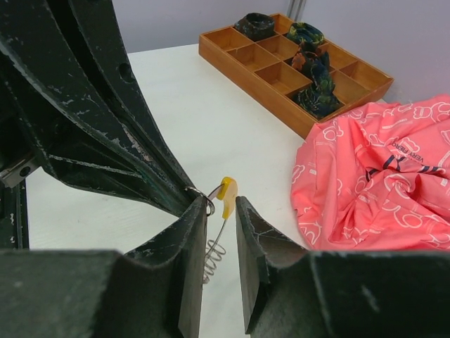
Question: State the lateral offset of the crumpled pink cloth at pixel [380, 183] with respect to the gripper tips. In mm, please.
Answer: 201 mm to the right

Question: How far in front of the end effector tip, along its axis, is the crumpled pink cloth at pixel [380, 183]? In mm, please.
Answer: 125 mm

